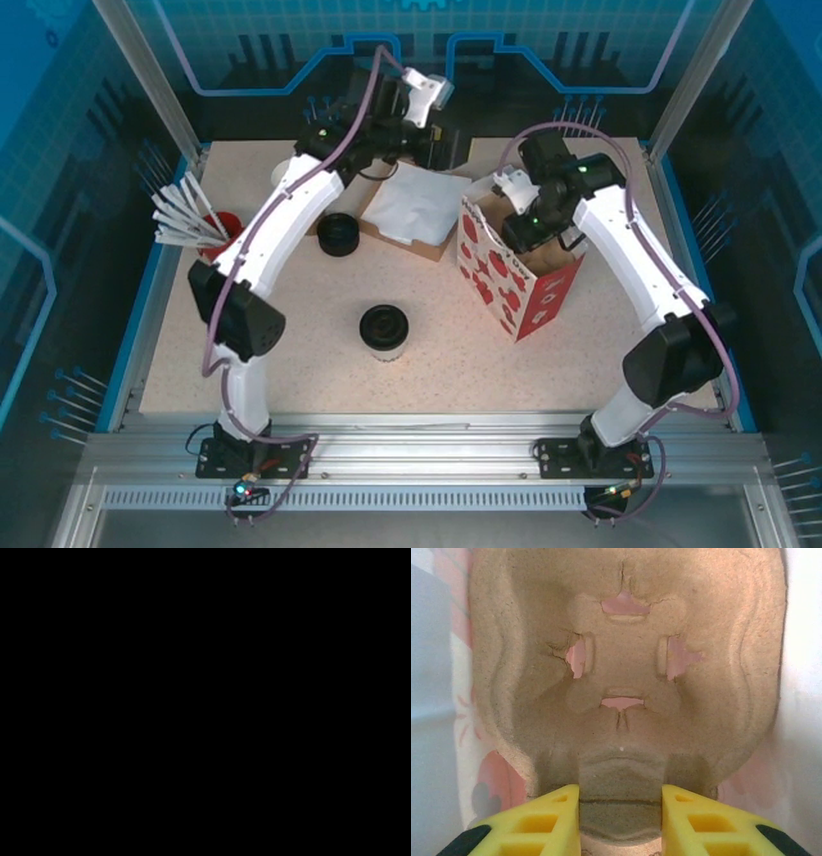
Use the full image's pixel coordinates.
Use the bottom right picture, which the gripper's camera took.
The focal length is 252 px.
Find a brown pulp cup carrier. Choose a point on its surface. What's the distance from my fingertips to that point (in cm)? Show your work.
Where the fingertips would meet: at (621, 797), depth ≈ 9.3 cm
Brown pulp cup carrier: at (622, 676), depth ≈ 11.8 cm
Ahead = object depth − fingertip depth = 11.8 − 9.3 = 2.5 cm
Right of the fingertips ≈ 0.1 cm
Down from the fingertips ≈ -4.8 cm
Straight-line distance = √(ahead² + right² + down²) = √(2.5² + 0.1² + (-4.8)²) = 5.4 cm
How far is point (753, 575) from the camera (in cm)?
8.5
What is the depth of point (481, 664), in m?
0.086
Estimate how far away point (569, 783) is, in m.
0.096
